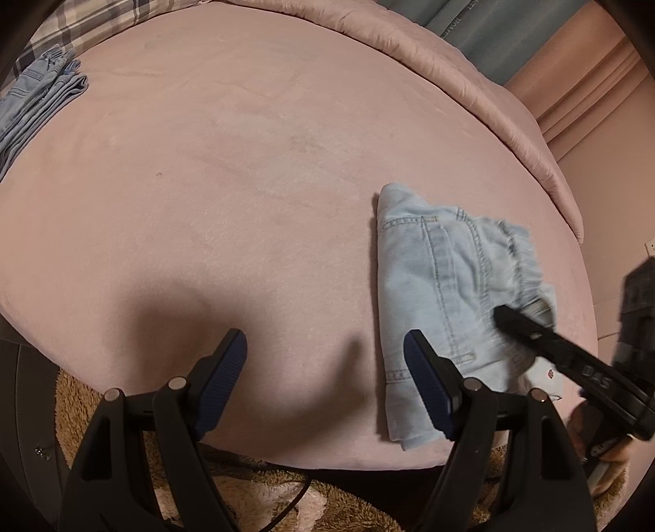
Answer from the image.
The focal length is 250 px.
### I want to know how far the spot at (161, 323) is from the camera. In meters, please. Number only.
0.117

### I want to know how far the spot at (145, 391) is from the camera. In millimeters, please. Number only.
98

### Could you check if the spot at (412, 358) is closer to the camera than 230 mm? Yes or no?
Yes

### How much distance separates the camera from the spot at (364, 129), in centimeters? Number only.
25.6

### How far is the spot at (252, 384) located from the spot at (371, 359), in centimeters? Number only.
7.8

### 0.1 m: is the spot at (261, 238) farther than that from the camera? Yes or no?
Yes

